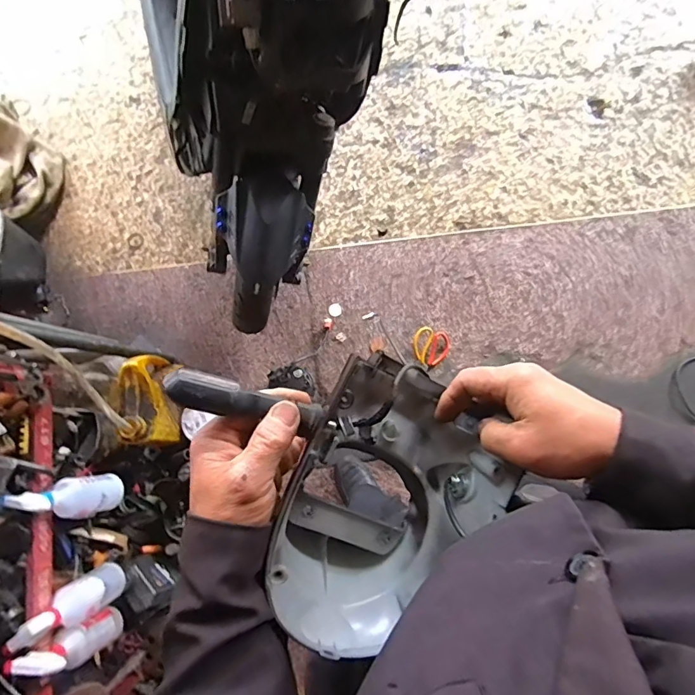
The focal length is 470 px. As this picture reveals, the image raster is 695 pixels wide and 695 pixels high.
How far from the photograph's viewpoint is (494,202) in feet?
4.915

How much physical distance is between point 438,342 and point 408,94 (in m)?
0.864

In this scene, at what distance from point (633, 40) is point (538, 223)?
80.0 centimetres

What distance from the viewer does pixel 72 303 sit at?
141.7 centimetres

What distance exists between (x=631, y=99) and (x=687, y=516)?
70.21 inches

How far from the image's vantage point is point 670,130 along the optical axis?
5.170 feet

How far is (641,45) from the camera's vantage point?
1.622 meters

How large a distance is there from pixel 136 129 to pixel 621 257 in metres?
1.629

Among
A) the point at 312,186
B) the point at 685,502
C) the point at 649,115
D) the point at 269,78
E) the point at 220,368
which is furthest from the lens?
the point at 649,115

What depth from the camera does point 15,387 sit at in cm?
82.7

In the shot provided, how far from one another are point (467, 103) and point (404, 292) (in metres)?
0.714

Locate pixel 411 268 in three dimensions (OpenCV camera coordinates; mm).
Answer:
(196, -243, 1435)

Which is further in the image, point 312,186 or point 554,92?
point 554,92

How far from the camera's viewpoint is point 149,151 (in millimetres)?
1528

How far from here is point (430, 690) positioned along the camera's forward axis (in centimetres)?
20.7

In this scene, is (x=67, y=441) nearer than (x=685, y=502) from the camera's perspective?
No

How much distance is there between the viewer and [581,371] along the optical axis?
4.498 feet

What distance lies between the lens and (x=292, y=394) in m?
0.328

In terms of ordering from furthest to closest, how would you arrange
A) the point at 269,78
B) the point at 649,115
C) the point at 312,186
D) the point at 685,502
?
the point at 649,115 > the point at 312,186 > the point at 269,78 > the point at 685,502

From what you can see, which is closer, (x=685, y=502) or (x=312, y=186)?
(x=685, y=502)

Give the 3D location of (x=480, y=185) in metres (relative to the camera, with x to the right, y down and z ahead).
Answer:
(0.431, -0.523, 1.505)

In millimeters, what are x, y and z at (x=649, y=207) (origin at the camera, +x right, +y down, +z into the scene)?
(978, -456, 1513)

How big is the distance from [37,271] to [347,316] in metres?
0.928
